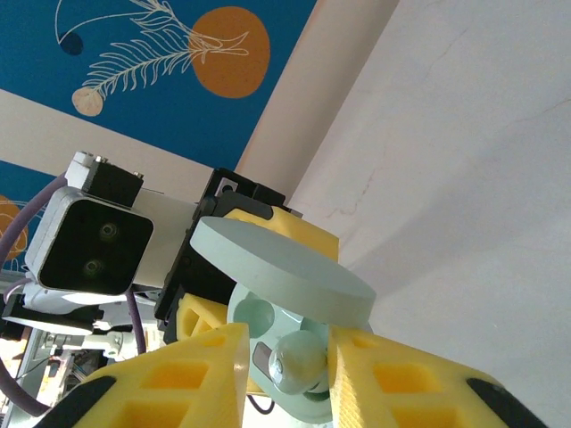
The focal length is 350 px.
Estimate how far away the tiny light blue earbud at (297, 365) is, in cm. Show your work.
Actual span ≈ 1.6 cm
Endpoints: (297, 331), (297, 393)
Span in the image = 393 - 331 = 62 px
Distance = focal length * actual span / span in the image = 350 * 1.6 / 62 = 9.0 cm
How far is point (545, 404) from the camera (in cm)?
31.7
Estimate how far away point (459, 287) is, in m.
0.414
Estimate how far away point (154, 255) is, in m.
0.190
